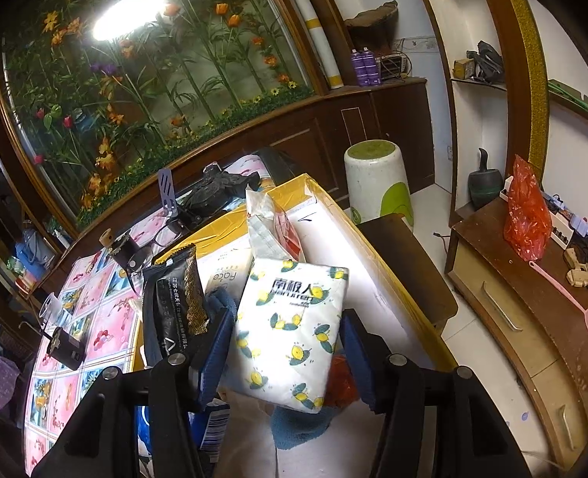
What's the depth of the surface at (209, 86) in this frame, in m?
about 1.028 meters
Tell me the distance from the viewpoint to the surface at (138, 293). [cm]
about 32.1 centimeters
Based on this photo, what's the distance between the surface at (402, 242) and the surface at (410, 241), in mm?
about 22 millimeters
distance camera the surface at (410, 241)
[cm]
about 57.1 centimeters
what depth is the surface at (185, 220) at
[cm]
about 38.8 centimeters
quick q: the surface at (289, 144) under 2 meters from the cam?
yes
